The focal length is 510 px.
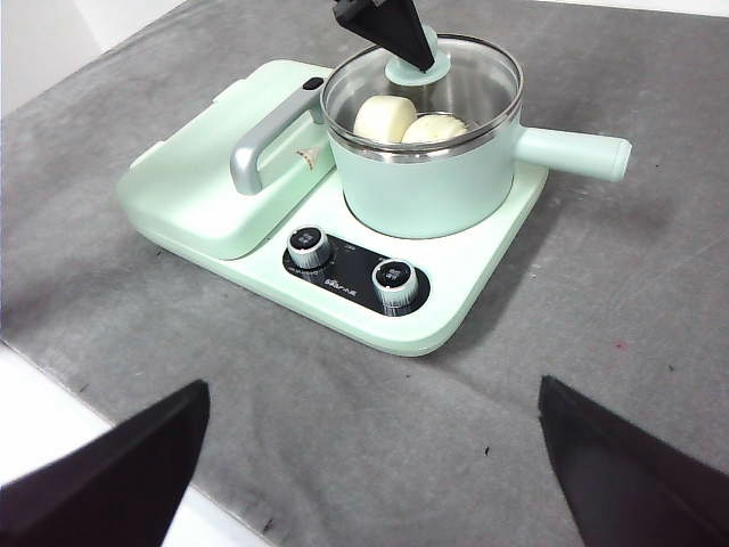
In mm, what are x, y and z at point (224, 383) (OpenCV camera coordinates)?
(-124, 94, 431)

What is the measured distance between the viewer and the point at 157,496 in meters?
0.099

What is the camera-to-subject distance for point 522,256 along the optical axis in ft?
1.524

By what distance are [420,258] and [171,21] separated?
81.8 centimetres

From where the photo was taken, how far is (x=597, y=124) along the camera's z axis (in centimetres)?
56.3

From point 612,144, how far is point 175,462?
0.353m

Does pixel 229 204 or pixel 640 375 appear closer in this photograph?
pixel 640 375

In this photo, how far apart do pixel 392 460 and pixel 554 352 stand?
0.149m

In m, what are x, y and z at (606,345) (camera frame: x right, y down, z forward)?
(0.178, 0.057, 0.395)

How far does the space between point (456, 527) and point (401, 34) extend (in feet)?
1.107

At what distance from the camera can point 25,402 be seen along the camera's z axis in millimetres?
452

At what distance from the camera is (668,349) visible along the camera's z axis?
38.5 centimetres

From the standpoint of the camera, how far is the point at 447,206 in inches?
15.60

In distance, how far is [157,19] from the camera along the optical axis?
3.181 ft

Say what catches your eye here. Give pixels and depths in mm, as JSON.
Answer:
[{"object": "pale ridged shell-shaped bun", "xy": [435, 128], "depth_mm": 413}, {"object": "grey table mat", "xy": [615, 320], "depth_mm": 408}, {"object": "smooth cream rounded bun", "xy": [384, 117], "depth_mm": 425}]

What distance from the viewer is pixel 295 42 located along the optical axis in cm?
81.4

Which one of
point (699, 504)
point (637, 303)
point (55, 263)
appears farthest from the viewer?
point (55, 263)

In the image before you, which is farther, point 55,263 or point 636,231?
point 55,263
